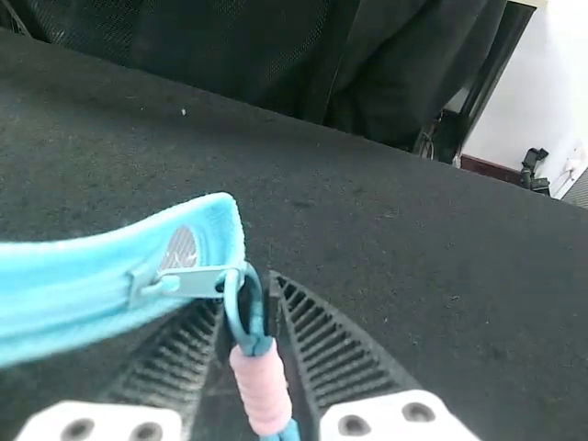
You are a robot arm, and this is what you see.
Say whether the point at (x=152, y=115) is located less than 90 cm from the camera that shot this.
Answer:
Yes.
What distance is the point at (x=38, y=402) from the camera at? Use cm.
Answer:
20.2 cm.
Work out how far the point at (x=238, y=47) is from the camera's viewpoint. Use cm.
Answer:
43.3 cm.
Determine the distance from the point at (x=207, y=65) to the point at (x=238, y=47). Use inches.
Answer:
1.8 in.
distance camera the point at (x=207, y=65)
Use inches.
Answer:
18.0 in.
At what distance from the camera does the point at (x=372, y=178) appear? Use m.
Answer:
0.355 m.
